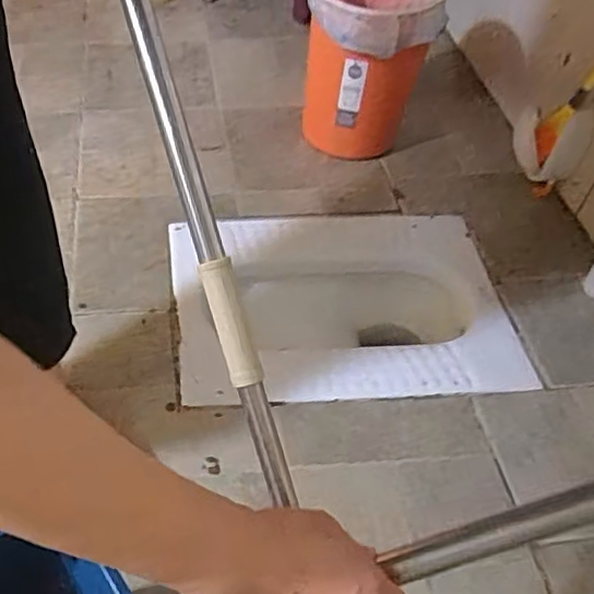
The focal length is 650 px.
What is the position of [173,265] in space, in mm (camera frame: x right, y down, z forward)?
(-216, -45, 1078)

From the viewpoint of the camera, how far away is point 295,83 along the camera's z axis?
170.7cm

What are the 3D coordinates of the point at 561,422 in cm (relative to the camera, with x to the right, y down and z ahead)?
(36.0, 18.6, 96.6)

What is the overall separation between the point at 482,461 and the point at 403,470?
0.372 feet

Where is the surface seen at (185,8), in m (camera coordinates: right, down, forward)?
(-0.311, -0.724, 1.767)

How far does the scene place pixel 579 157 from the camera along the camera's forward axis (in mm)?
1278

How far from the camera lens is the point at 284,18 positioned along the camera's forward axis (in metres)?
1.728

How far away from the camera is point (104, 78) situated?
154.9 centimetres

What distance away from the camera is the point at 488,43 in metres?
1.530

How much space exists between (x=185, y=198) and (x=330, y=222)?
0.837 metres

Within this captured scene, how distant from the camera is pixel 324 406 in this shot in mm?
937

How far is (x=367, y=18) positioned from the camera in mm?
1127

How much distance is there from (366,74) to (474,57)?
464 millimetres

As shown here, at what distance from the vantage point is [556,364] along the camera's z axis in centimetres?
104.0

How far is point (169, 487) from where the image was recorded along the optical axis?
0.295 metres
